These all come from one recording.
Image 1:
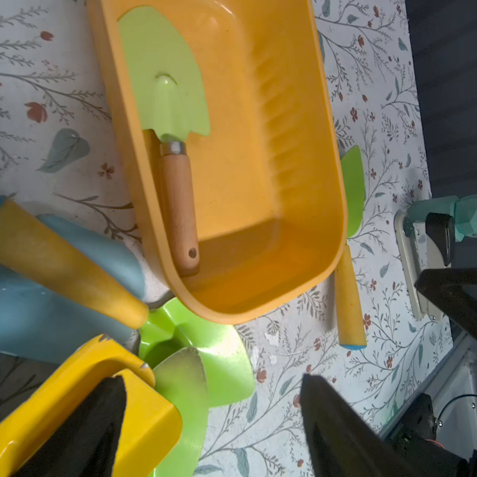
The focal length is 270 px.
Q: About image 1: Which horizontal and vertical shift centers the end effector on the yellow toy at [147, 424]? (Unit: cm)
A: Shift it 3.8 centimetres left and 8.3 centimetres down.
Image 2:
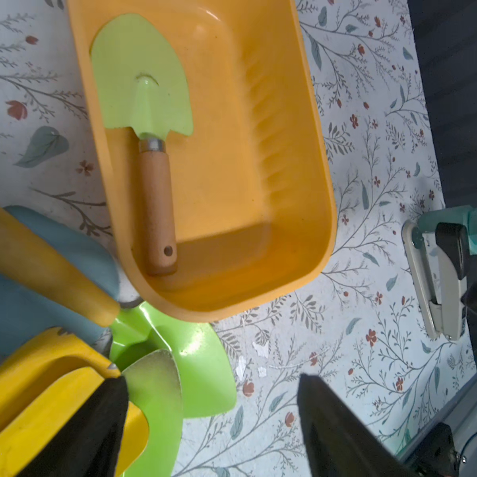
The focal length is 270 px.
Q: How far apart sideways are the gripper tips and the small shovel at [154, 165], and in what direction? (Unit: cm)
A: Roughly 3.6 centimetres left.
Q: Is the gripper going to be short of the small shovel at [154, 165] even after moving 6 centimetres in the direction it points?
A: yes
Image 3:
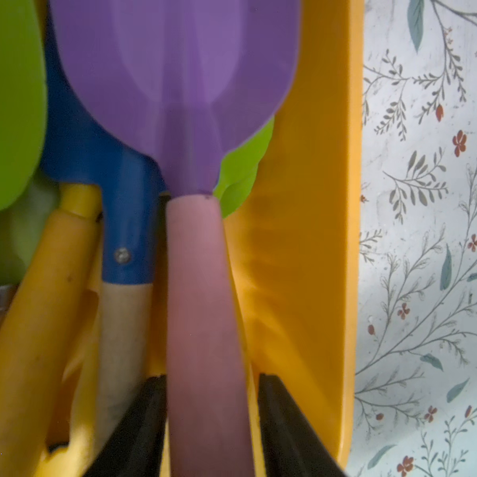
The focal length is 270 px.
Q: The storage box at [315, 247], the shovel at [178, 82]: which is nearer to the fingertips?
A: That's the storage box.
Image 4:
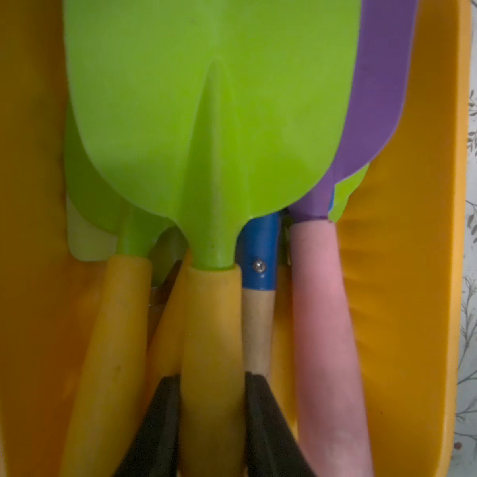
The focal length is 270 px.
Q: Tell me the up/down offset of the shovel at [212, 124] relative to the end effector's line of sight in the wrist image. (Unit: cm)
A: Nudge it 8.1 centimetres up.
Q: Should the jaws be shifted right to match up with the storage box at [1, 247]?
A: no
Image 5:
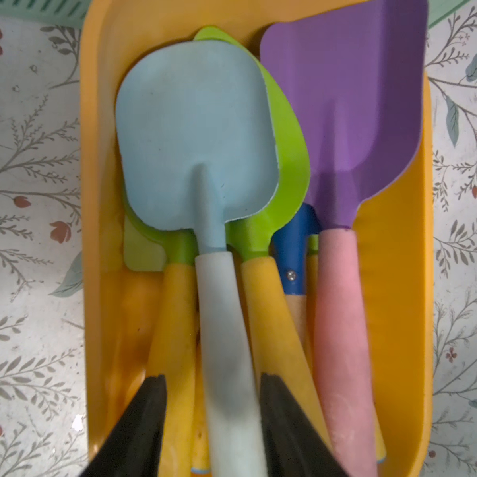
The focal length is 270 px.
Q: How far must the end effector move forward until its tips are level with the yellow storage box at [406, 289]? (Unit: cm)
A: I'd say 5.3 centimetres.
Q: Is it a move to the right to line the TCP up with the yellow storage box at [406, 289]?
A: yes
